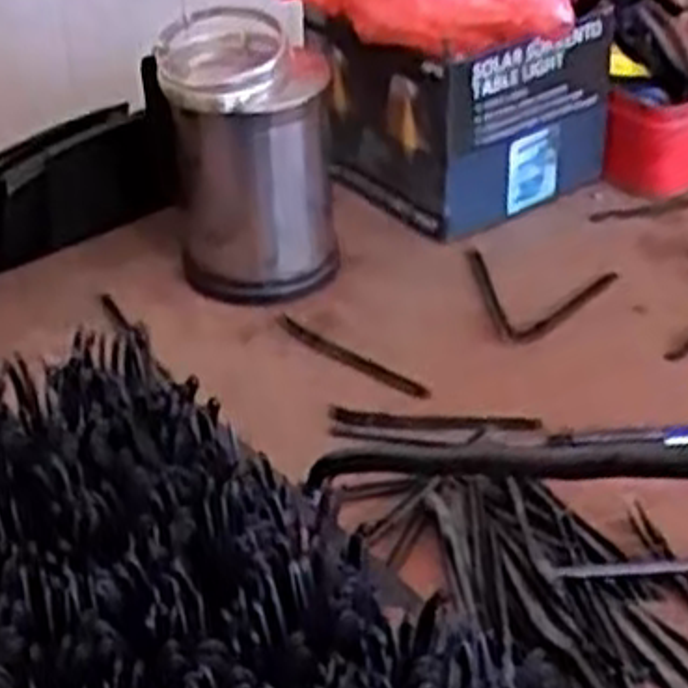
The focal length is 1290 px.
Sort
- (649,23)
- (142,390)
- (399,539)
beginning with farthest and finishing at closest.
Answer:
(649,23) → (399,539) → (142,390)

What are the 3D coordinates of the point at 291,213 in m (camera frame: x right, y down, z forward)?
(-0.029, -0.072, 0.721)

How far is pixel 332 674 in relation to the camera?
0.316 meters

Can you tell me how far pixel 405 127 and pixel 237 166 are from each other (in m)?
0.107

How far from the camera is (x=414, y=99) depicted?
696mm

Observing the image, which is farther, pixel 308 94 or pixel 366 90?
pixel 366 90

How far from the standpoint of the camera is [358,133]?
0.732 metres

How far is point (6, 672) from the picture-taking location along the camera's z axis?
32.2cm

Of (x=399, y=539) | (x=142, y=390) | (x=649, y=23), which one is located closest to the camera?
(x=142, y=390)

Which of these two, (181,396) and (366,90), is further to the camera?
(366,90)

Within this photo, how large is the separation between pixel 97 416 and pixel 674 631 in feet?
0.752

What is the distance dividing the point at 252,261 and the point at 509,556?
301 mm

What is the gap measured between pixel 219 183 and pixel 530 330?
17.7cm

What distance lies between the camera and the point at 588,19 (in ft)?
2.322

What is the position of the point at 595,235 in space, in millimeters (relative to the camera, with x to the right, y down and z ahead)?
(145, -62, 740)

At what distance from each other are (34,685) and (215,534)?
6.7 centimetres

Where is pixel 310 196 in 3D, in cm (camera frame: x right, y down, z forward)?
(-1.8, -8.1, 71.9)

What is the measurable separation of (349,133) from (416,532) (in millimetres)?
288

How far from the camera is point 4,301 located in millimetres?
674

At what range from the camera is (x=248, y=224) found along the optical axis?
71.3cm

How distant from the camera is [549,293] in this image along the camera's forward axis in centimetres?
67.9

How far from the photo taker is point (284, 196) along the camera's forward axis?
69.7 centimetres

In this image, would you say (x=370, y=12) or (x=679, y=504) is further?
(x=370, y=12)
